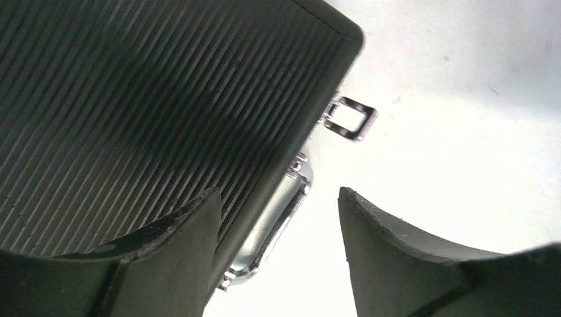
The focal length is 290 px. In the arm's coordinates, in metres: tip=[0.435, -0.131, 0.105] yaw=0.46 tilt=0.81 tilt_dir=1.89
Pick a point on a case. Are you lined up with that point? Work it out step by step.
Case: pixel (165, 99)
Where the gripper would land, going straight down: (272, 184)
Gap right in the picture ≈ -0.062 m
Gap up in the picture ≈ 0.052 m
Picture right, in the arm's axes = (cos(yaw), sin(yaw)) = (cos(0.46), sin(0.46)) = (0.896, 0.444)
Picture up, in the arm's axes = (-sin(yaw), cos(yaw)) = (-0.444, 0.896)
Move = gap right · picture right + gap up · picture up = -0.062 · (0.896, 0.444) + 0.052 · (-0.444, 0.896) = (-0.079, 0.019) m
New position = tip + move = (0.435, -0.131) + (-0.079, 0.019) = (0.356, -0.112) m
Length of the move = √((-0.079)² + 0.019²) = 0.081 m
Lined up (within 0.02 m)? 0.081 ≥ 0.02, so no
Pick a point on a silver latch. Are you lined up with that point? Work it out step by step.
Silver latch: pixel (350, 119)
Where the gripper would land, going straight down: (272, 184)
Gap right in the picture ≈ 0.075 m
Gap up in the picture ≈ 0.045 m
Picture right, in the arm's axes = (cos(yaw), sin(yaw)) = (cos(0.46), sin(0.46)) = (0.896, 0.444)
Picture up, in the arm's axes = (-sin(yaw), cos(yaw)) = (-0.444, 0.896)
Move = gap right · picture right + gap up · picture up = 0.075 · (0.896, 0.444) + 0.045 · (-0.444, 0.896) = (0.047, 0.074) m
New position = tip + move = (0.435, -0.131) + (0.047, 0.074) = (0.482, -0.057) m
Length of the move = √(0.047² + 0.074²) = 0.088 m
Lined up (within 0.02 m)? 0.088 ≥ 0.02, so no
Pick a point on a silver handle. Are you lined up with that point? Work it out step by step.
Silver handle: pixel (278, 224)
Where the gripper would land, going straight down: (272, 184)
Gap right in the picture ≈ 0.011 m
Gap up in the picture ≈ -0.045 m
Picture right, in the arm's axes = (cos(yaw), sin(yaw)) = (cos(0.46), sin(0.46)) = (0.896, 0.444)
Picture up, in the arm's axes = (-sin(yaw), cos(yaw)) = (-0.444, 0.896)
Move = gap right · picture right + gap up · picture up = 0.011 · (0.896, 0.444) + (-0.045) · (-0.444, 0.896) = (0.030, -0.035) m
New position = tip + move = (0.435, -0.131) + (0.030, -0.035) = (0.465, -0.166) m
Length of the move = √(0.030² + (-0.035)²) = 0.046 m
Lined up (within 0.02 m)? 0.046 ≥ 0.02, so no
